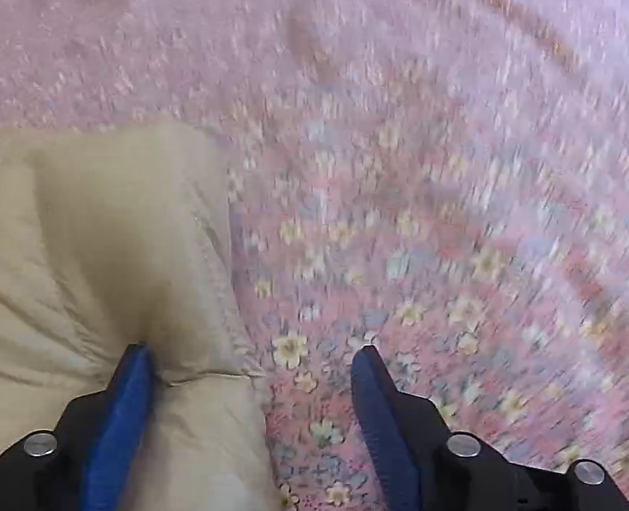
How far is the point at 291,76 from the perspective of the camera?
208 millimetres

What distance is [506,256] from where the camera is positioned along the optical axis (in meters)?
0.14

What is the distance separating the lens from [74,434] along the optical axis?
72mm

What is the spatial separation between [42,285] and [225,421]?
2.57 inches

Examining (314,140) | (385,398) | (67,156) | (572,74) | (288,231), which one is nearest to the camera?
(385,398)

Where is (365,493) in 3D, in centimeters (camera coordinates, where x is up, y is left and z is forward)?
(-6.1, -1.5, 10.6)

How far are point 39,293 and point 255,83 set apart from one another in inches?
5.64

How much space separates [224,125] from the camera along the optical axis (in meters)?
0.19

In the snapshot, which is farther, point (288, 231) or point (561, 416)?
point (288, 231)

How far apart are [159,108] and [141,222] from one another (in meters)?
0.12

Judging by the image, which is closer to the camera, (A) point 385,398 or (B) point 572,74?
(A) point 385,398

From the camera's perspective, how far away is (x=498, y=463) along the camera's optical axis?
0.07 m

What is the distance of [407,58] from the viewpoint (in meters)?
0.21

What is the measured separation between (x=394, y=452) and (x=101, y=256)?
0.284 ft

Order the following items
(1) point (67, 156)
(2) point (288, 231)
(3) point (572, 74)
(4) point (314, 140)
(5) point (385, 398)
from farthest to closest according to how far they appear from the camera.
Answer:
(3) point (572, 74) > (4) point (314, 140) > (2) point (288, 231) > (1) point (67, 156) > (5) point (385, 398)

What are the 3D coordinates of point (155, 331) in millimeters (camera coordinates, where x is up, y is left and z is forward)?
(-19, 39, 107)

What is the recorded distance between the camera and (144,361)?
10.2 cm

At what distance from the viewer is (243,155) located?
0.579ft

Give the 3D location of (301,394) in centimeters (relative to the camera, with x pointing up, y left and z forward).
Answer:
(-3.9, 0.3, 12.2)

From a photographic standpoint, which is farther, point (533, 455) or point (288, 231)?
point (288, 231)

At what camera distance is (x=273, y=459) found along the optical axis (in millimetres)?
112

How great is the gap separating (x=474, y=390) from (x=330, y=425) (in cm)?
4.2

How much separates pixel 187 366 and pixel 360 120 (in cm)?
12.6
